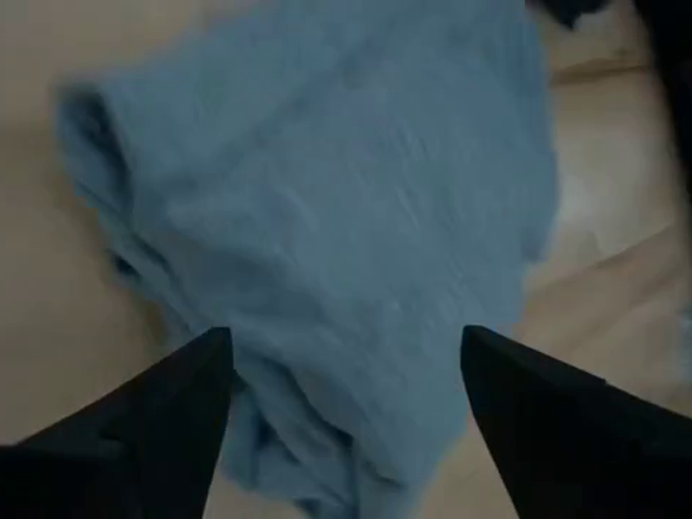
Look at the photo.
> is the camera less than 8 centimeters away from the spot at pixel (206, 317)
No
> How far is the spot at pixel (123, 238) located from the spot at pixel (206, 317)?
4.2 centimeters
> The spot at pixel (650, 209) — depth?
42.6 centimeters
